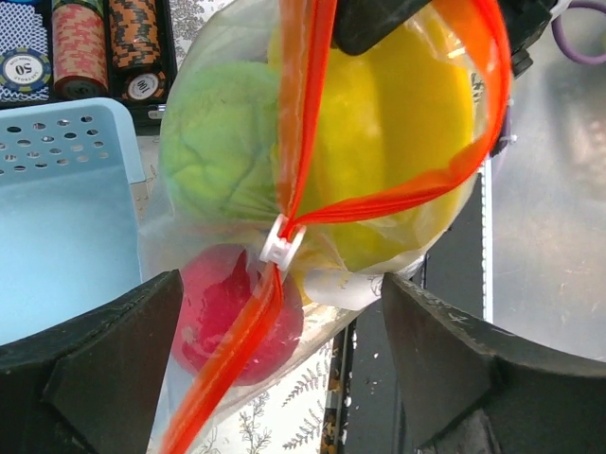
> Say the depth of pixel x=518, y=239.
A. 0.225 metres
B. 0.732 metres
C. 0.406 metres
C
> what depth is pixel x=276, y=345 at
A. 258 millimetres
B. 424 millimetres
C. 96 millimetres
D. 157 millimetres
D
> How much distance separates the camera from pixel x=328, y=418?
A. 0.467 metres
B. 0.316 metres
B
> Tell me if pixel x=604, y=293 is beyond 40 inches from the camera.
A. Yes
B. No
B
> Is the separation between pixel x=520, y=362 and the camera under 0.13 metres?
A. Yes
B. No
A
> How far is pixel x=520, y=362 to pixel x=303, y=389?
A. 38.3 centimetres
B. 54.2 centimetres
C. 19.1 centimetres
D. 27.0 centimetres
D
